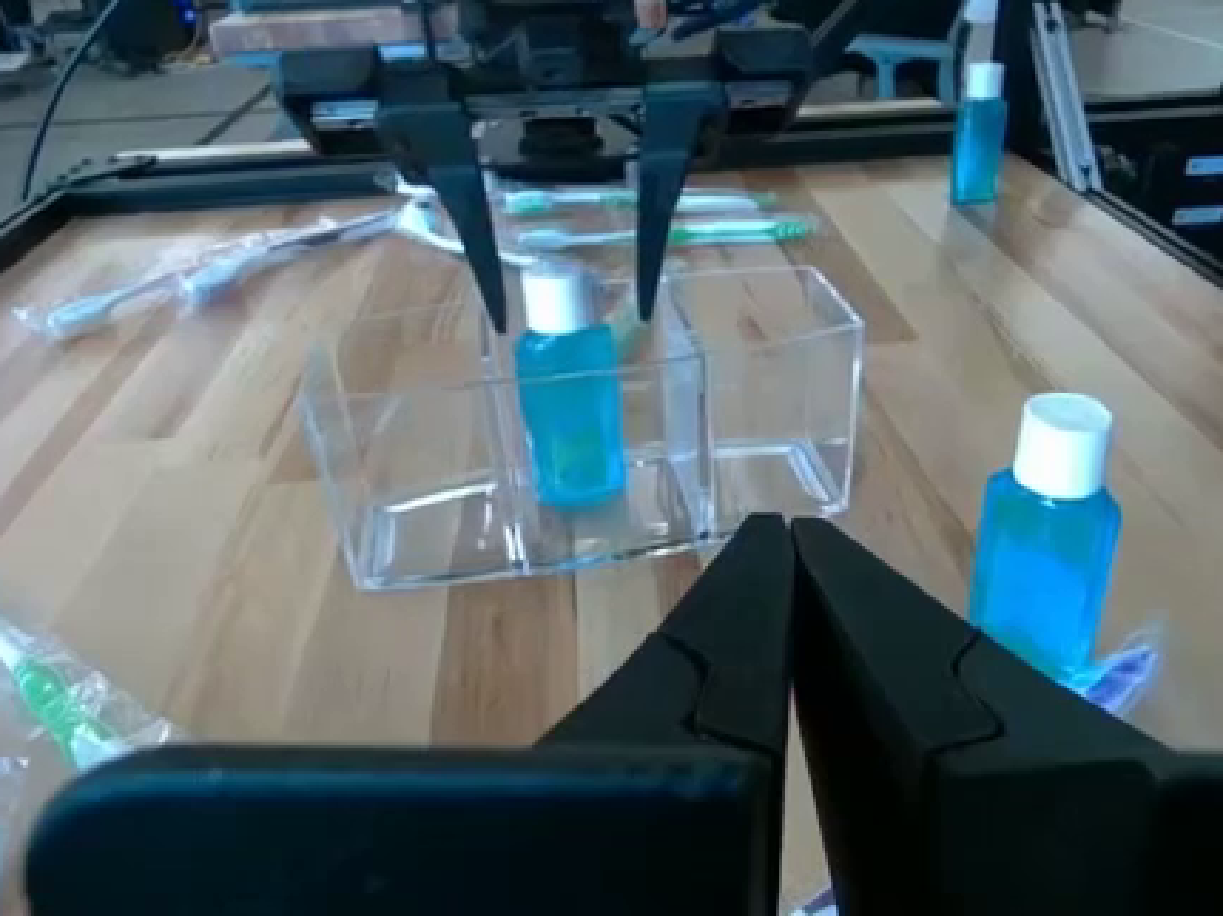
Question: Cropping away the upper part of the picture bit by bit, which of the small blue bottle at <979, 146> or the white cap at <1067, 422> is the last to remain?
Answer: the white cap

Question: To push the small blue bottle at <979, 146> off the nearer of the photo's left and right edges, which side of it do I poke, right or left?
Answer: left

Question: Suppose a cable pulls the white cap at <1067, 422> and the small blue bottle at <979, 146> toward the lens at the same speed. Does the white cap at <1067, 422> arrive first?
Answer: yes

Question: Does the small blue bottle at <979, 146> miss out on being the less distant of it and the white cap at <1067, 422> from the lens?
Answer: yes

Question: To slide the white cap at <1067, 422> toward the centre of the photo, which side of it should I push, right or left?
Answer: right

